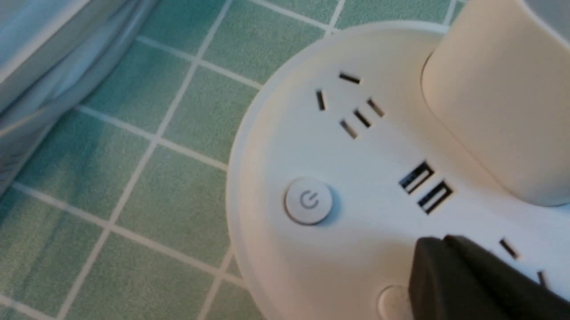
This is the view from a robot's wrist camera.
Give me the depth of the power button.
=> 127 mm
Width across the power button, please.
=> 15 mm
